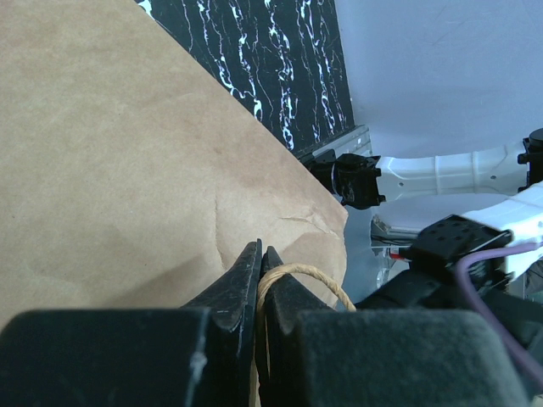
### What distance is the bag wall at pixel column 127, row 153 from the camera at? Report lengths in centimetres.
17.2

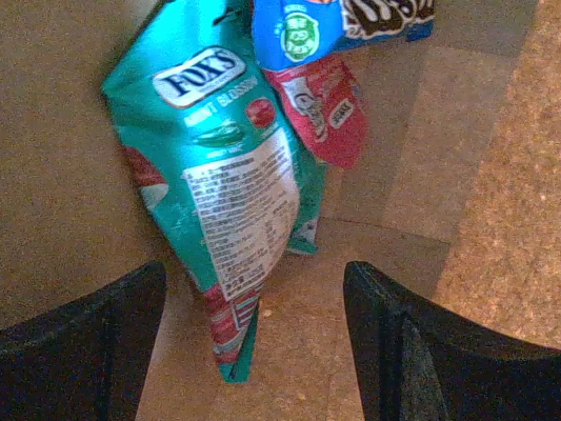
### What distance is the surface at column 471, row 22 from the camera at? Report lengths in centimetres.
21.9

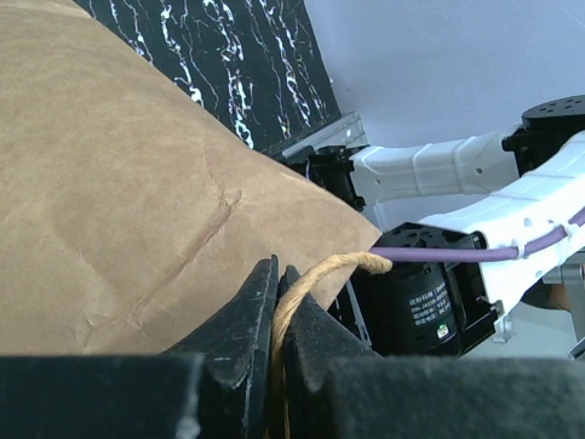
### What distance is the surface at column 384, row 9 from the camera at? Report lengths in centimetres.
77.8

